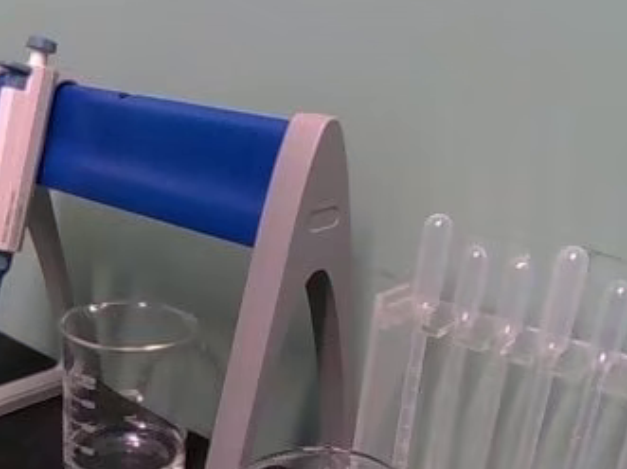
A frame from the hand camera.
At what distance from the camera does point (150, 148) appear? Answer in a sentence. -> The camera is 43.6 cm from point (150, 148).
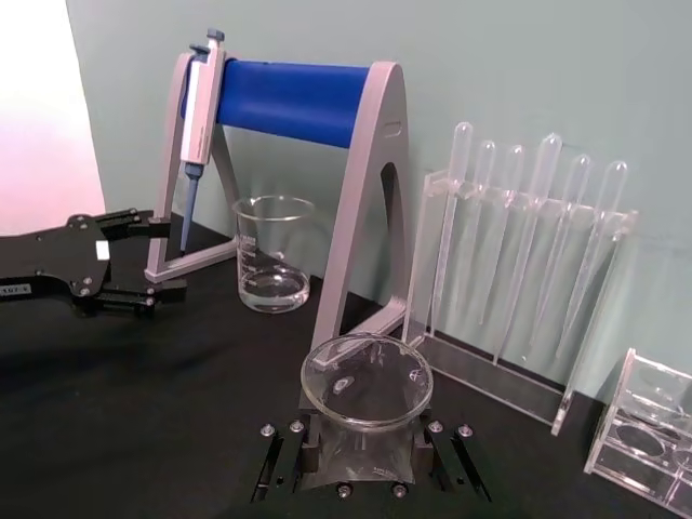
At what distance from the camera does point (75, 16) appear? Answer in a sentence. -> The camera is 82.0 cm from point (75, 16).
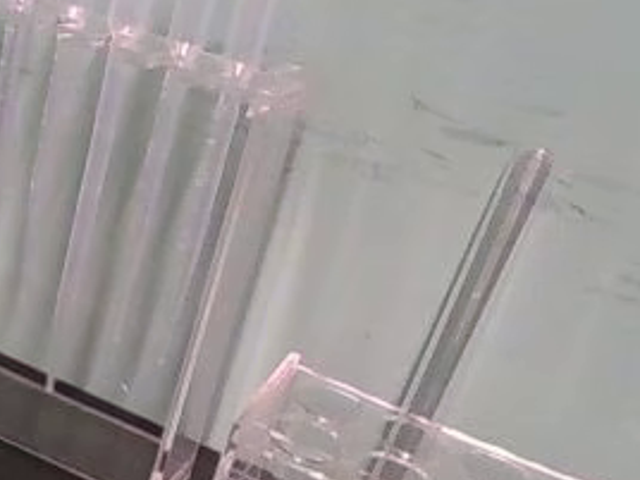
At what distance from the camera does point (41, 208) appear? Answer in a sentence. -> The camera is 43.2 cm from point (41, 208).
